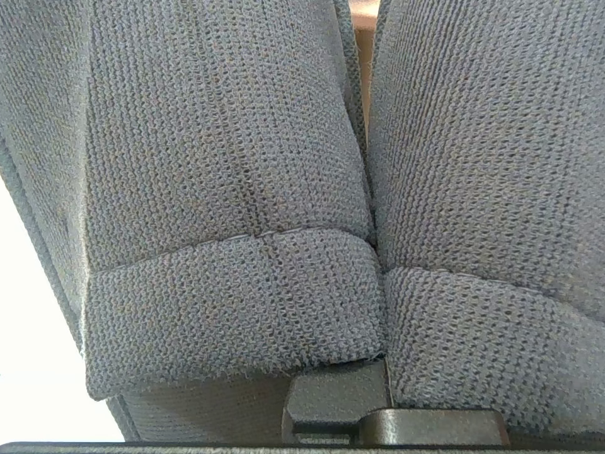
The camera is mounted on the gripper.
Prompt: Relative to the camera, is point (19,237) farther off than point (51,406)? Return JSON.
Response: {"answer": true}

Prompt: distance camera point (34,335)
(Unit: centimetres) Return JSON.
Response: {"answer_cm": 72.1}

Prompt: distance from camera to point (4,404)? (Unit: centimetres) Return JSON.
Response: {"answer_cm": 66.4}

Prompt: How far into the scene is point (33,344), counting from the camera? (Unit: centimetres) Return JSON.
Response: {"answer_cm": 71.3}

